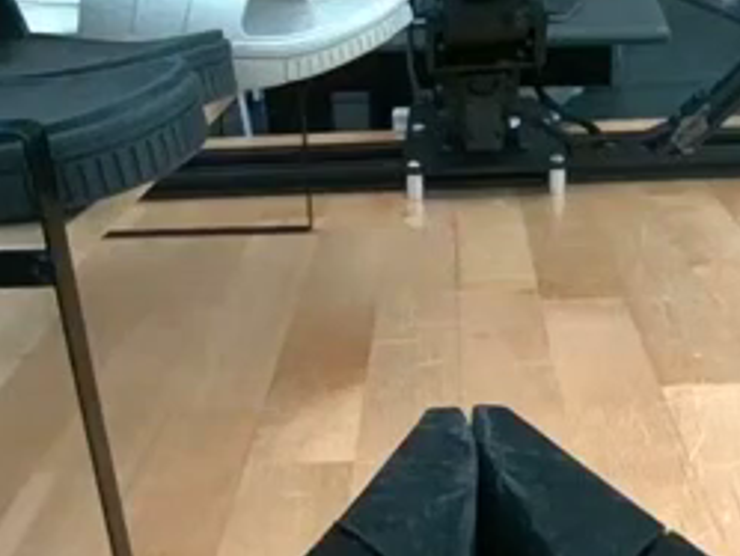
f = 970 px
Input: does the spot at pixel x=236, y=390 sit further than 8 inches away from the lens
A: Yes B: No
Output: A
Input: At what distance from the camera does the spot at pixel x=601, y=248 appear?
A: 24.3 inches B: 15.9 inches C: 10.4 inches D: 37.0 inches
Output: A
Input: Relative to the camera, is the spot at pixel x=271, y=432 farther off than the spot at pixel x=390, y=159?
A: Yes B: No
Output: B
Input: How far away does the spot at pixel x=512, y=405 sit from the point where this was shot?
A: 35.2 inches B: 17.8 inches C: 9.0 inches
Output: B
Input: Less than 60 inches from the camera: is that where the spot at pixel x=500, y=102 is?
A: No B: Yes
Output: B
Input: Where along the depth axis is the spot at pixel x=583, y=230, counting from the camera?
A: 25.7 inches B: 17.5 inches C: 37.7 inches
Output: A
